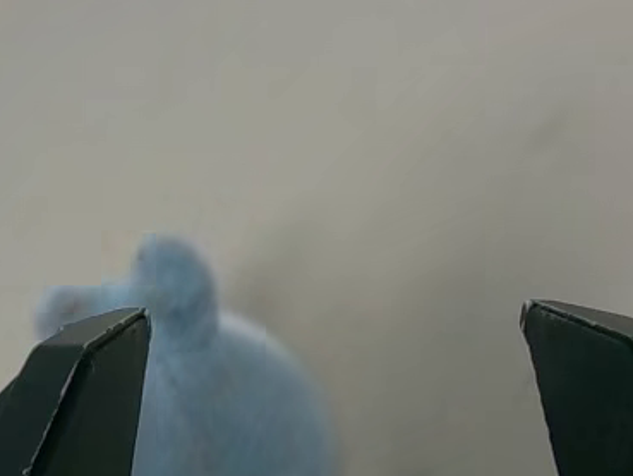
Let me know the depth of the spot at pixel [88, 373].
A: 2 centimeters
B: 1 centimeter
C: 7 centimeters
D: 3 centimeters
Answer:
C
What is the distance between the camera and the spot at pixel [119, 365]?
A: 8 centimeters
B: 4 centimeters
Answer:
A
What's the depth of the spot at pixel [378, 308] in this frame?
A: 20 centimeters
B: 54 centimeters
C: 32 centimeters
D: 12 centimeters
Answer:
A
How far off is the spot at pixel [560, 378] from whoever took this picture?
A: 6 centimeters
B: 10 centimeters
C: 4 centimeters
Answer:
B
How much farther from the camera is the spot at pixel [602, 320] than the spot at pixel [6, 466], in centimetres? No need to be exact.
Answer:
3 centimeters
